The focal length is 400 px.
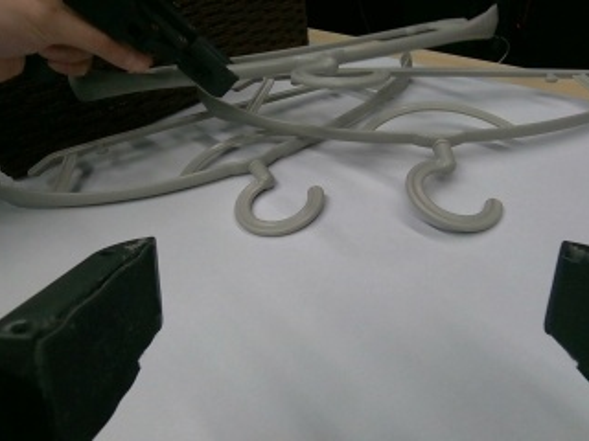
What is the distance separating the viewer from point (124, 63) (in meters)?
0.29

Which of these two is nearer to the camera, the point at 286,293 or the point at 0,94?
the point at 286,293

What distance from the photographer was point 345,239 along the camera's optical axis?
25.7cm

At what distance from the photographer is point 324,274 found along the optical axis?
238mm

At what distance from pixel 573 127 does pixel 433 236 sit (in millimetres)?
176

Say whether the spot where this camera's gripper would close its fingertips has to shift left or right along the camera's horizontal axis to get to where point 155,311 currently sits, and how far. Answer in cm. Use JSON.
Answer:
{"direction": "left", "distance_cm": 4.3}

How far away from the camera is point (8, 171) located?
0.37 m

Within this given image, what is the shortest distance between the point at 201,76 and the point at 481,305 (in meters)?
0.25

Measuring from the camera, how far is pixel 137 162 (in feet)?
1.23

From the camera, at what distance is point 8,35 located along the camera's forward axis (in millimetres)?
277

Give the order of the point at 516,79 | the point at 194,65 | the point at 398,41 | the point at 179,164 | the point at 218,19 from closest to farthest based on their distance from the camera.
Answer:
the point at 194,65 → the point at 398,41 → the point at 179,164 → the point at 516,79 → the point at 218,19

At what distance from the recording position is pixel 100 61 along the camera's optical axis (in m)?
0.33

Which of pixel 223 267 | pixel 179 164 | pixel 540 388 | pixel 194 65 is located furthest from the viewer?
pixel 179 164

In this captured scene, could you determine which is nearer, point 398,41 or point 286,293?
point 286,293

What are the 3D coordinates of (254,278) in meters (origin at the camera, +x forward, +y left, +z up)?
(0.245, 0.024, -0.035)

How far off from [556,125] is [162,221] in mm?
313

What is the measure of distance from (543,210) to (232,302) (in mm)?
203

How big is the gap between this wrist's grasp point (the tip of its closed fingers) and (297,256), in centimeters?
14.3

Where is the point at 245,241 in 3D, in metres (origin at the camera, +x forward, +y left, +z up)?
(0.270, 0.032, -0.014)

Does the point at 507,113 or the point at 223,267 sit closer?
the point at 223,267

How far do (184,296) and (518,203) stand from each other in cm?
22.2

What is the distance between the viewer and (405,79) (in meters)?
0.41

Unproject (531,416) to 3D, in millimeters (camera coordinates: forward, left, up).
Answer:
(161, -99, -82)

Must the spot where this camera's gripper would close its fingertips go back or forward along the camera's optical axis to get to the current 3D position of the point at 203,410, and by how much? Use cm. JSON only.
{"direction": "forward", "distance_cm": 7.5}

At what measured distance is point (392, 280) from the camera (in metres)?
0.23

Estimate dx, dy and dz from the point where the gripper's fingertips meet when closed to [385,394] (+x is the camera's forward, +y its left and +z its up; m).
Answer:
(0.067, -0.027, -0.072)

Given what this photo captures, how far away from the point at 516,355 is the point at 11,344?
195mm
